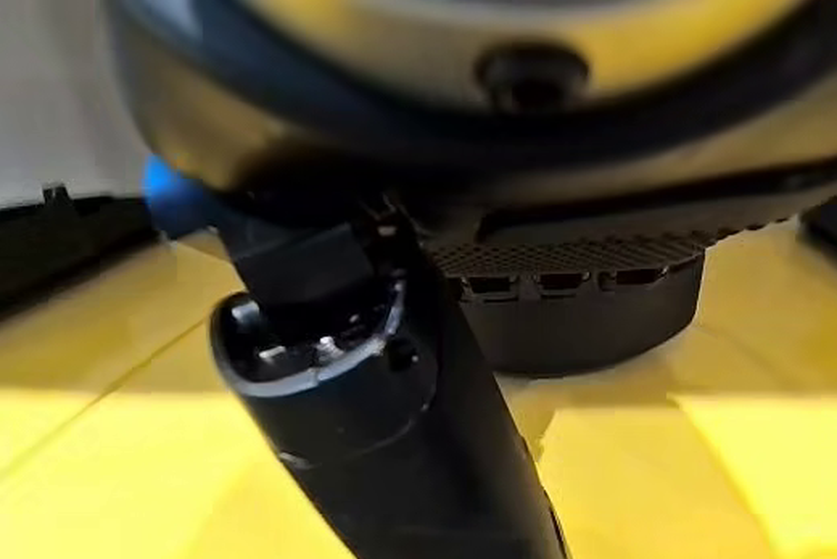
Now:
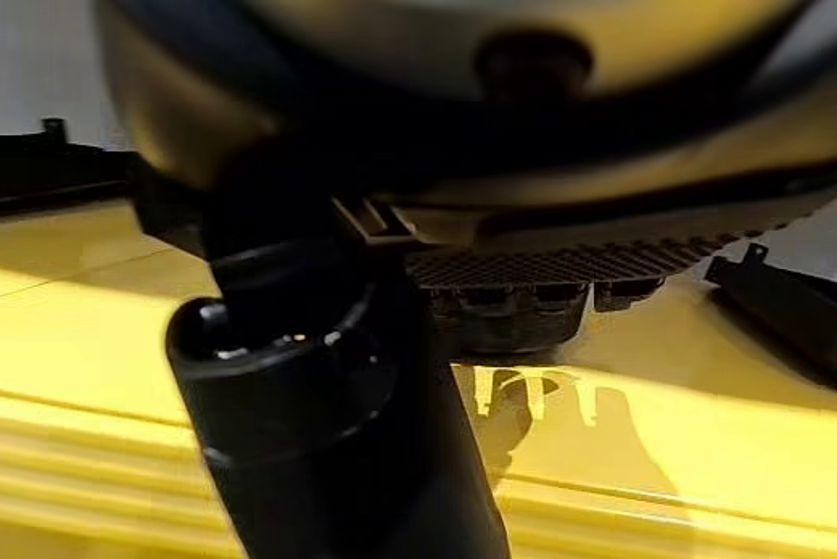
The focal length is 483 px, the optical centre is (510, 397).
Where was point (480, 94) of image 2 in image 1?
on the gripper
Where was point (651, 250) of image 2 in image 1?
on the gripper
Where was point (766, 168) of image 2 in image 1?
on the gripper
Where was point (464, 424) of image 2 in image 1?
on the gripper
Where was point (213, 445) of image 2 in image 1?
on the gripper
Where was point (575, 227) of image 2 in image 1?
on the gripper
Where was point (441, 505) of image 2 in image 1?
on the gripper
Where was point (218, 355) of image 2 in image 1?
on the gripper
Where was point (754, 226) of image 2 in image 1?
on the gripper
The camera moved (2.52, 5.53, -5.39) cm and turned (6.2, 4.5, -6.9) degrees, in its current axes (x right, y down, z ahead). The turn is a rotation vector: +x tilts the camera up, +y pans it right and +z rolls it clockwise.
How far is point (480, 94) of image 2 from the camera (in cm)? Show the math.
Match in image 1: it moves with the camera, so can't triangulate
Depth: about 4.3 cm
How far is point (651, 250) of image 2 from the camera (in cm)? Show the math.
Match in image 1: it moves with the camera, so can't triangulate
Depth: about 6.1 cm
